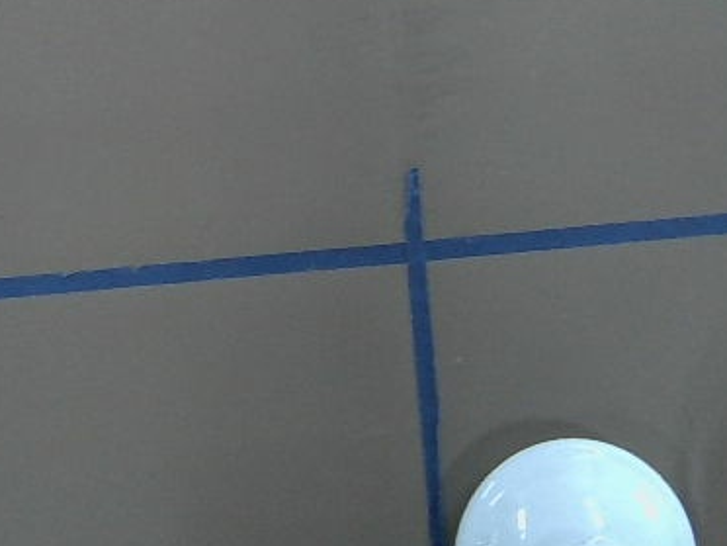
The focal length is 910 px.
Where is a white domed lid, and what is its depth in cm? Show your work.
Position in the image: (575, 539)
Edge pixels: (458, 533), (692, 533)
Span in the image = 692 - 458 = 234 px
Real span ~ 10.4 cm
Depth = focal length * real span / span in the image = 910 * 10.4 / 234 = 40.4 cm
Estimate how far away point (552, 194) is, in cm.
43.3
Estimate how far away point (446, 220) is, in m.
0.43
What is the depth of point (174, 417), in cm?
41.8
